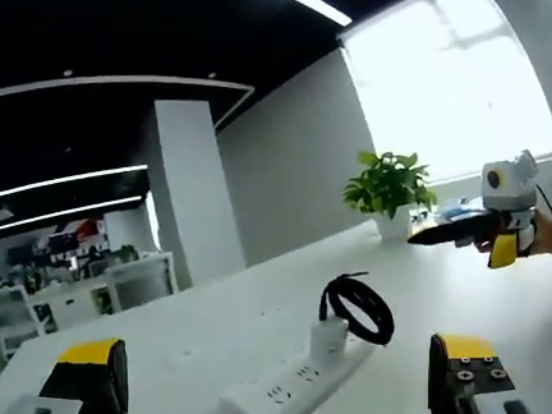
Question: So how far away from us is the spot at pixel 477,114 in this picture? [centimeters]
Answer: Approx. 166.5 cm

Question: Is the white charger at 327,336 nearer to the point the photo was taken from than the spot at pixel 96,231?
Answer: Yes

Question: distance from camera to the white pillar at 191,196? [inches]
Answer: Approx. 111.0 in

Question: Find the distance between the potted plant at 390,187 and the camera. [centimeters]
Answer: Approx. 92.6 cm

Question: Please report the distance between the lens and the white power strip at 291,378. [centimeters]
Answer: Approx. 25.5 cm

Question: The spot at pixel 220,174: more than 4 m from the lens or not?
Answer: No

